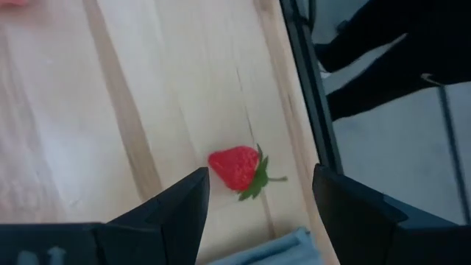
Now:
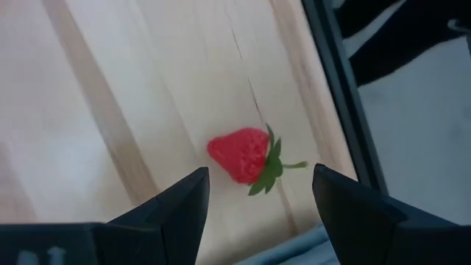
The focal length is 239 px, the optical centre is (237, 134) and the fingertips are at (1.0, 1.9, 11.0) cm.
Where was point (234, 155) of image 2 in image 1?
[230, 166]
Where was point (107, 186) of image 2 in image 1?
[123, 186]
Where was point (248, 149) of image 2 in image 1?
[242, 162]
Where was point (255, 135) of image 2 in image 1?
[248, 152]
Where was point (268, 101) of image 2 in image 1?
[260, 127]
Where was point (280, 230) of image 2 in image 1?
[260, 232]
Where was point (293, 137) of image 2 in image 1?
[278, 157]
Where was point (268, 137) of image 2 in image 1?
[258, 154]
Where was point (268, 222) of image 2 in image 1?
[253, 225]
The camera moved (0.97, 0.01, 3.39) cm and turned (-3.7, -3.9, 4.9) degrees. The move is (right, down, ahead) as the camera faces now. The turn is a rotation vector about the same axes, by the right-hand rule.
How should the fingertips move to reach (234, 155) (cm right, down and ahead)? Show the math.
Same point in image 1: (230, 166)
Lens distortion: small
Corrected for the turn = (230, 166) rotated by (3.7, 3.9, -4.9) degrees = (248, 150)
Shift in x = 248 - 234 = 14 px
Pixels from centre = 248 - 237 = 11 px
Depth = (focal length * move right - pixels from centre * move ahead) / shift = (239 * 0.97 - 11 * 3.39) / 14 = (231.83 - 37.29) / 14 = 194.54 / 14 = 13.9 cm
Right of the camera = (x - centre x) * depth / focal length = (234 - 237) * 13.9 / 239 = -0.2 cm
Down from the camera = (y - centre y) * depth / focal length = (155 - 134) * 13.9 / 239 = 1.2 cm
From the fingertips = (right, down, depth) - fingertips = (-0.2, 1.2, 13.9) - (1.0, 1.9, 11.0) = (-1.2, -0.7, 2.9) cm
Between the fingers? no
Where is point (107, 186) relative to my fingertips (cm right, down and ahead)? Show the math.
Same point in image 1: (123, 186)
Lens distortion: small
Corrected for the turn = (123, 186) rotated by (3.7, 3.9, -4.9) degrees = (148, 177)
Shift in x = 148 - 107 = 41 px
Pixels from centre = 148 - 237 = -89 px
Depth = (focal length * move right - pixels from centre * move ahead) / shift = (239 * 0.97 - (-89) * 3.39) / 41 = (231.83 - (-301.71)) / 41 = 533.54 / 41 = 13.0 cm
Right of the camera = (x - centre x) * depth / focal length = (107 - 237) * 13.0 / 239 = -7.1 cm
Down from the camera = (y - centre y) * depth / focal length = (186 - 134) * 13.0 / 239 = 2.8 cm
From the fingertips = (right, down, depth) - fingertips = (-7.1, 2.8, 13.0) - (1.0, 1.9, 11.0) = (-8.1, 0.9, 2.0) cm
Between the fingers? no
